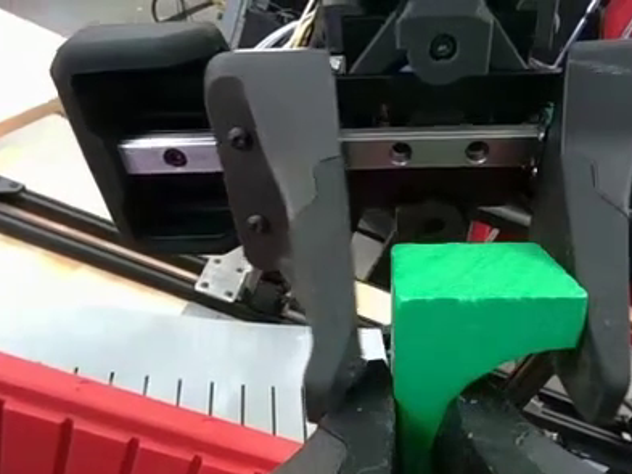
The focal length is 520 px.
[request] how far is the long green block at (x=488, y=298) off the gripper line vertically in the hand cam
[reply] Up 1 inch.
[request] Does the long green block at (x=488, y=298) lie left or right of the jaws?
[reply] Right.
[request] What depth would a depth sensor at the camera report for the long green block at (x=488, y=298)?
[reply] 3 inches.
